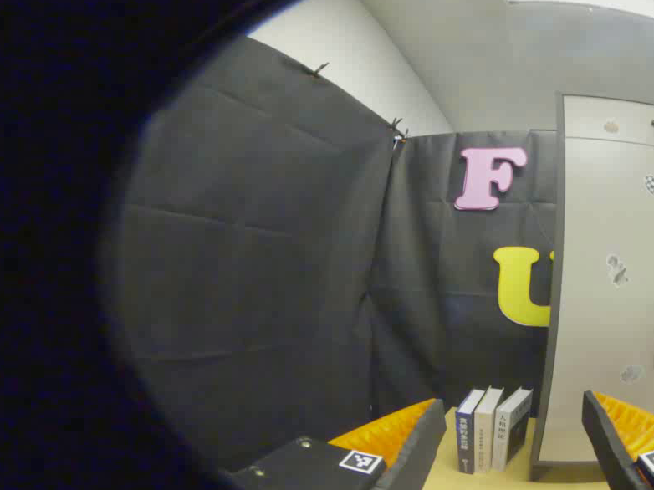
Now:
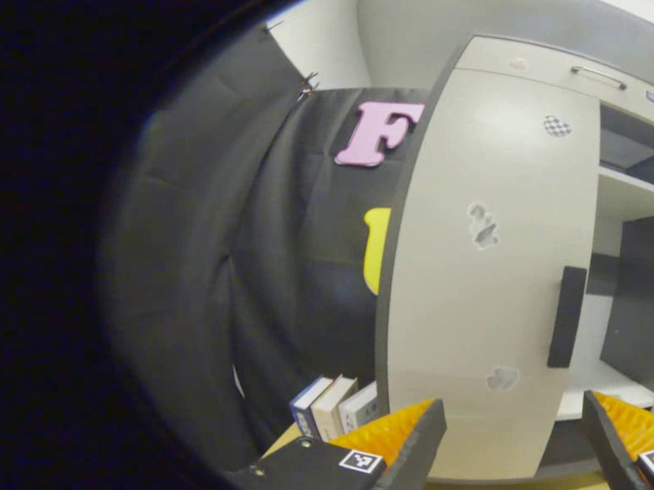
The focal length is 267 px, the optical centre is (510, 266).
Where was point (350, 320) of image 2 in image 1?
[487, 344]
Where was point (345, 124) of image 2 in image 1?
[453, 171]
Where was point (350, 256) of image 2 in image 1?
[485, 289]
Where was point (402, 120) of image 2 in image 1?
[506, 165]
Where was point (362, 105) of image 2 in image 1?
[464, 152]
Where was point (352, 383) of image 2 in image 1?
[502, 391]
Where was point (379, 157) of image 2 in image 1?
[495, 201]
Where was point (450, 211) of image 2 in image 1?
[602, 264]
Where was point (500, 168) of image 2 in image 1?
[627, 229]
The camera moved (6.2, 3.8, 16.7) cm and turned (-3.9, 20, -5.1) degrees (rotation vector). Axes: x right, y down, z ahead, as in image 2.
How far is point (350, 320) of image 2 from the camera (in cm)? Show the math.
In image 1: (487, 344)
Lens distortion: too large to triangulate
Depth by eye ~ 68.9 cm
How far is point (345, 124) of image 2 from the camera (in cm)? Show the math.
In image 1: (453, 171)
Lens distortion: too large to triangulate
Depth by eye ~ 66.9 cm
